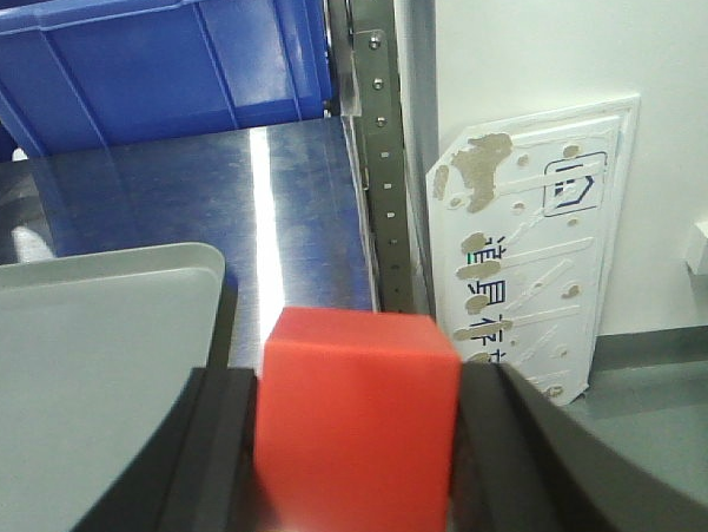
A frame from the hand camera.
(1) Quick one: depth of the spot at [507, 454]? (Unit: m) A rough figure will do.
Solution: Approx. 0.09 m.
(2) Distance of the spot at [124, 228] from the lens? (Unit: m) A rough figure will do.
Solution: Approx. 0.47 m.
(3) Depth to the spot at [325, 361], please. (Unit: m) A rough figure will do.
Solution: Approx. 0.09 m.
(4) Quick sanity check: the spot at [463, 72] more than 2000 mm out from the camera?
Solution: No.
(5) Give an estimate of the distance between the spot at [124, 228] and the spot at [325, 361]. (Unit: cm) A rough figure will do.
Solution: Approx. 42 cm.
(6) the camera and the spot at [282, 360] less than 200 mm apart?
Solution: Yes.
